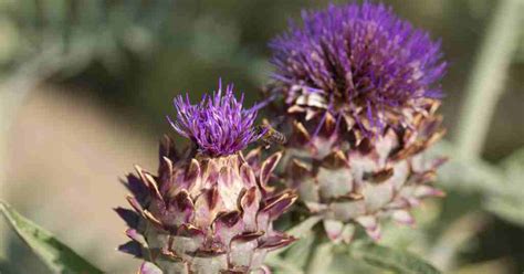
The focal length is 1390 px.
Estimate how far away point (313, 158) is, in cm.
57.8
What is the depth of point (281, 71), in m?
0.598
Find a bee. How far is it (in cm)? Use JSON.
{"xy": [270, 135], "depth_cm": 54.9}
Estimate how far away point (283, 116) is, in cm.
59.1
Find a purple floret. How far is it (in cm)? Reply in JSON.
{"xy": [216, 123], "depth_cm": 51.8}
